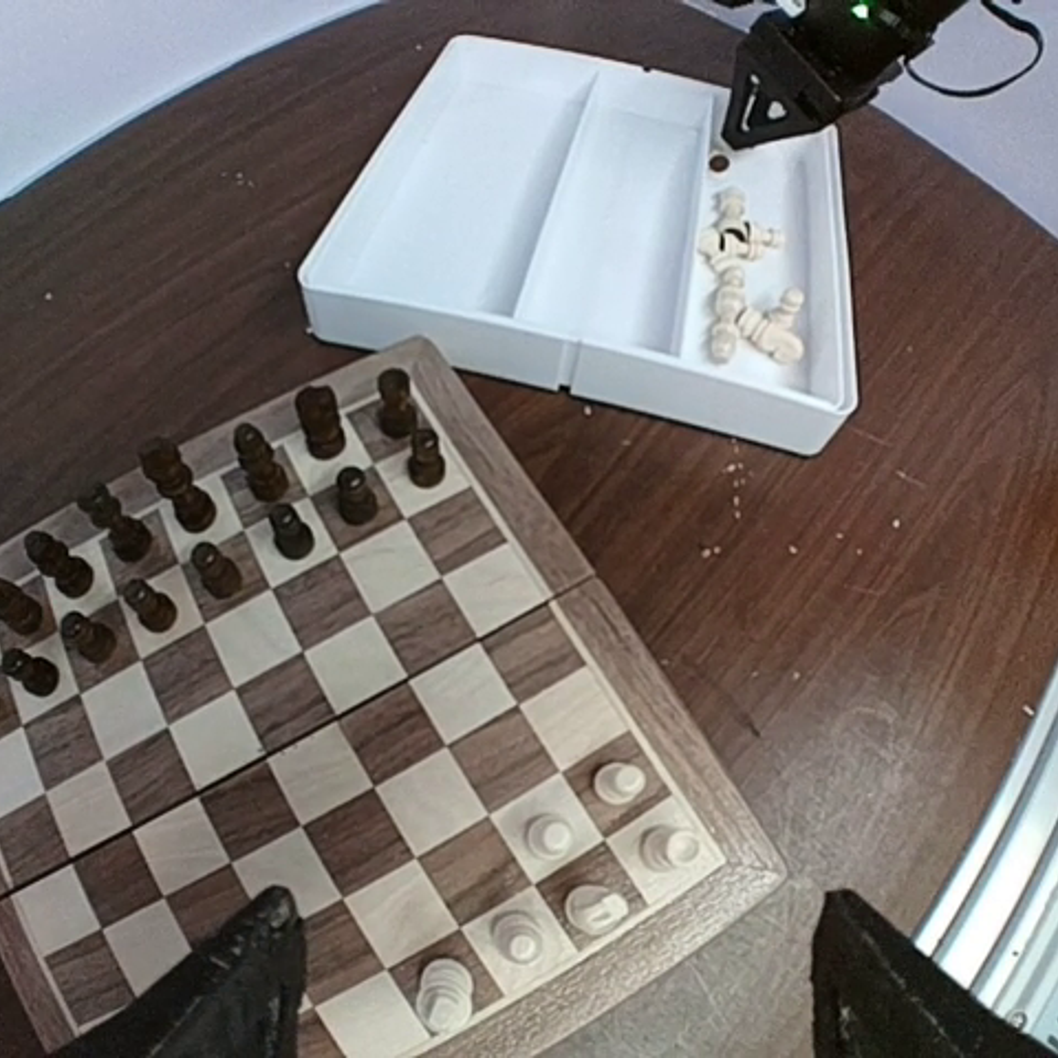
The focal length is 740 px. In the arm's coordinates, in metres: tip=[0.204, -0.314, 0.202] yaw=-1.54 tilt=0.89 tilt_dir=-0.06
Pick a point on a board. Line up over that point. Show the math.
Board: pixel (349, 732)
Spot straight below the gripper: (512, 907)
Gap right in the image ~ -0.061 m
Gap up in the image ~ 0.061 m
Image right, in the arm's axes = (cos(yaw), sin(yaw)) = (cos(-1.54), sin(-1.54)) = (0.031, -1.000)
Image up, in the arm's axes = (-sin(yaw), cos(yaw)) = (1.000, 0.031)
Move = gap right * image right + gap up * image up = -0.061 * (0.031, -1.000) + 0.061 * (1.000, 0.031) = (0.059, 0.063) m
Goal = tip + move = (0.204, -0.314) + (0.059, 0.063) = (0.263, -0.251) m
Length of the move = sqrt(0.059**2 + 0.063**2) = 0.086 m
Already lined up (within 0.02 m)? 0.086 >= 0.02, so no
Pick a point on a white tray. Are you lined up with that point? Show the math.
White tray: pixel (521, 221)
Spot straight below the gripper: (512, 907)
Gap right in the image ~ -0.005 m
Gap up in the image ~ 0.357 m
Image right, in the arm's axes = (cos(yaw), sin(yaw)) = (cos(-1.54), sin(-1.54)) = (0.031, -1.000)
Image up, in the arm's axes = (-sin(yaw), cos(yaw)) = (1.000, 0.031)
Move = gap right * image right + gap up * image up = -0.005 * (0.031, -1.000) + 0.357 * (1.000, 0.031) = (0.357, 0.016) m
Goal = tip + move = (0.204, -0.314) + (0.357, 0.016) = (0.561, -0.298) m
Length of the move = sqrt(0.357**2 + 0.016**2) = 0.357 m
Lined up (within 0.02 m)? 0.357 >= 0.02, so no
